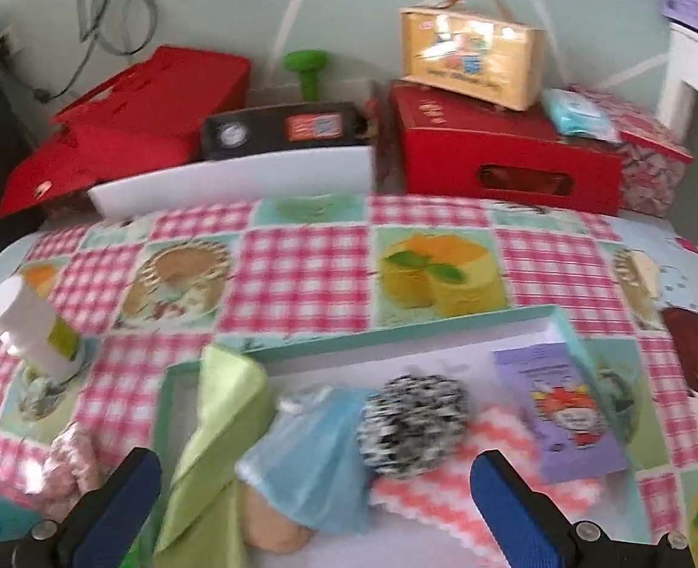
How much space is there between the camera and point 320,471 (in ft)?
0.57

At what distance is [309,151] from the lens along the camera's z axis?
41.5cm

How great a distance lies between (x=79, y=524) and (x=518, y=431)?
0.20 meters

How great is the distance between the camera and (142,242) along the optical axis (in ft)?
1.23

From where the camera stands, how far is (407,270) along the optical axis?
31.7 cm

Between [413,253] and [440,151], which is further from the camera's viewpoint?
[440,151]

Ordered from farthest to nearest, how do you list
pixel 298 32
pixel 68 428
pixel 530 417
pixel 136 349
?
pixel 298 32 → pixel 136 349 → pixel 68 428 → pixel 530 417

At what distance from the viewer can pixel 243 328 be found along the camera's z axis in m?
0.29

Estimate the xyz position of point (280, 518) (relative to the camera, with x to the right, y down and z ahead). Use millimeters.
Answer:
(-35, 125, 169)

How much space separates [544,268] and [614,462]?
196 mm

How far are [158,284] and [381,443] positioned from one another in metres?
0.28

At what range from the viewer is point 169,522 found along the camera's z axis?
159 millimetres

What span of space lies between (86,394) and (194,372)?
0.405 feet

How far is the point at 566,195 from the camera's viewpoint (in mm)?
448

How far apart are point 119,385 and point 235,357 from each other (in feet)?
0.43

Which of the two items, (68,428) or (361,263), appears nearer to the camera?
(68,428)

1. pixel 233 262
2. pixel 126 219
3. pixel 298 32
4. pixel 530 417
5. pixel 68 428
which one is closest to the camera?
pixel 530 417

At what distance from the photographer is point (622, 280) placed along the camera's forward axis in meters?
0.30

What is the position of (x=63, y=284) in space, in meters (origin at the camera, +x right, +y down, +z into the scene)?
(-0.335, -0.013, 0.348)

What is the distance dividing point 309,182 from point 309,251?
0.13 m

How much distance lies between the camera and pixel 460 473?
0.579 feet

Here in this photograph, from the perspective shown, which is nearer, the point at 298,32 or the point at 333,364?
the point at 333,364

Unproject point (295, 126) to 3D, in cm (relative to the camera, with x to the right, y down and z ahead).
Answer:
(-5.8, -18.7, 40.8)
